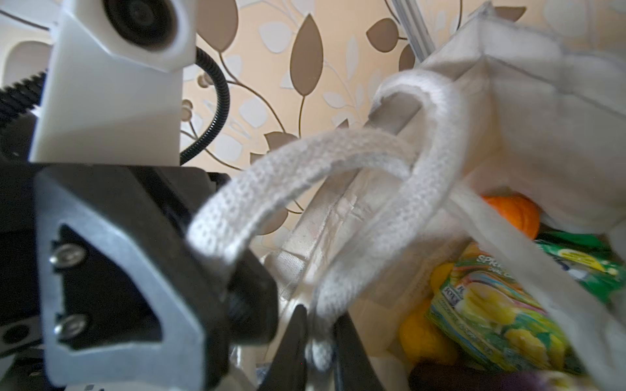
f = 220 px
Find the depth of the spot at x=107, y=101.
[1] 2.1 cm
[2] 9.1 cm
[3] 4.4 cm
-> [2]
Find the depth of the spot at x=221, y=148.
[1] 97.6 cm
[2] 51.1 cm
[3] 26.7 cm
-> [2]
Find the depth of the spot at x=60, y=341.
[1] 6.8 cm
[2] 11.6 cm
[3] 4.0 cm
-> [1]
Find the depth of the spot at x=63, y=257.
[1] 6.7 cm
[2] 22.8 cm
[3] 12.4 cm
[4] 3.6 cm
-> [1]
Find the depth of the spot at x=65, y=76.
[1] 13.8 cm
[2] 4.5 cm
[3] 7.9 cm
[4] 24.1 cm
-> [3]
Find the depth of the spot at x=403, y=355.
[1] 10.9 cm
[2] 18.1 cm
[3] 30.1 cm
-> [3]
